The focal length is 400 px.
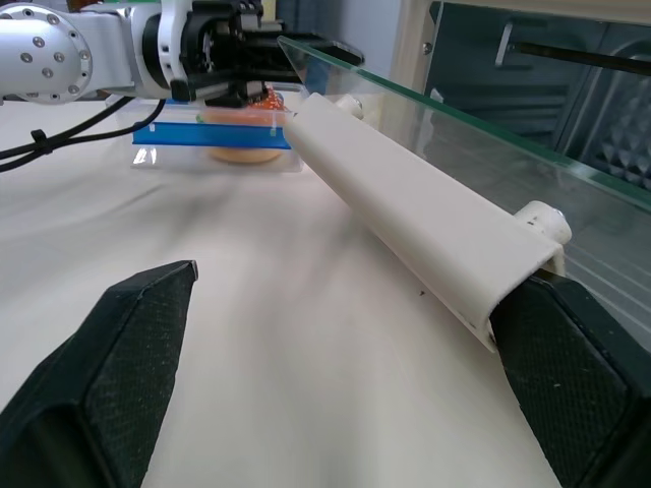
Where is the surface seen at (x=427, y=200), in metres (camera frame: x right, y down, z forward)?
(0.029, -0.012, 0.110)

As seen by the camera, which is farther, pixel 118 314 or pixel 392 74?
pixel 392 74

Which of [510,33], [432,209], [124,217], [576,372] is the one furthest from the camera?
[124,217]

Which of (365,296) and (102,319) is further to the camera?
(365,296)

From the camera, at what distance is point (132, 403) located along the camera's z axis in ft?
0.217

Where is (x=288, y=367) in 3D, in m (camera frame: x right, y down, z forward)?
(-0.017, 0.066, 0.212)

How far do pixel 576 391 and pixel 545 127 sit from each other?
13.42 inches

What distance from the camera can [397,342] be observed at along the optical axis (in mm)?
232

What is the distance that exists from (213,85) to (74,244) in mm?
159

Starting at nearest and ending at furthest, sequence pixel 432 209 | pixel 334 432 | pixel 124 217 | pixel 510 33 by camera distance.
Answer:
pixel 432 209 → pixel 334 432 → pixel 510 33 → pixel 124 217

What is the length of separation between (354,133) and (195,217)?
225 millimetres

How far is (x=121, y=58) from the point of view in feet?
0.851

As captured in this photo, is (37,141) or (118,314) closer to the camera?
(118,314)

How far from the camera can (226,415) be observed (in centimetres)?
18.7

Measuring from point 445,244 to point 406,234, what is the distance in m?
0.014

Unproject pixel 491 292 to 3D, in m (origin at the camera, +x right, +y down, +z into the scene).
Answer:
(0.035, 0.010, 0.082)

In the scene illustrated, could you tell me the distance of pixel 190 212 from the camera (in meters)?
0.342

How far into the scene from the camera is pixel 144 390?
7.0 cm

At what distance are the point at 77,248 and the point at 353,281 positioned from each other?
202 millimetres

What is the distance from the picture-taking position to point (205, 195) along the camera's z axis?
370mm

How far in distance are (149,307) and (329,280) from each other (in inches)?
8.17

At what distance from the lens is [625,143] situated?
1.081 feet

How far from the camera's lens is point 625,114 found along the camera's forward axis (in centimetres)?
32.1
